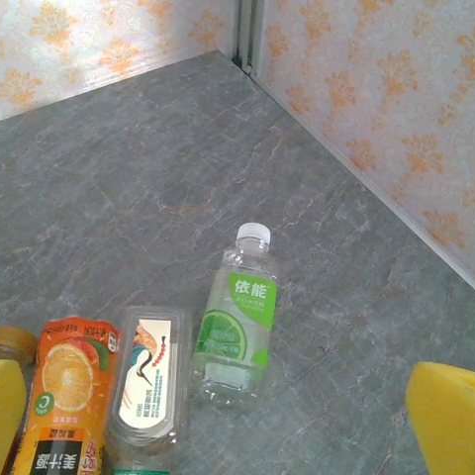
### Seen in this image, does the orange juice bottle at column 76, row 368 lie left or right of the gripper?
left

### Is a rightward move of the white label required to bring it in line with the stationary gripper? True or false?
true

